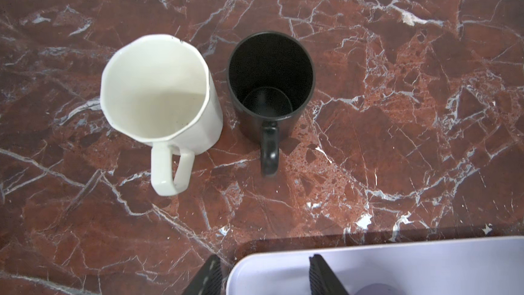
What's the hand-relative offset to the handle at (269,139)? In the tool frame, the handle at (269,139) is offset from the fingertips by 0.2 in right, 0.4 in up and 4.5 in forward.
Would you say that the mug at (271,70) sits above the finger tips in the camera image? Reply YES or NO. YES.
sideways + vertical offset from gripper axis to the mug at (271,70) The end effector points straight at the mug at (271,70) after shifting 0.4 in right and 2.3 in up.
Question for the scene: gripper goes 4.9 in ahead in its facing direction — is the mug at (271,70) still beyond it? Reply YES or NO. YES
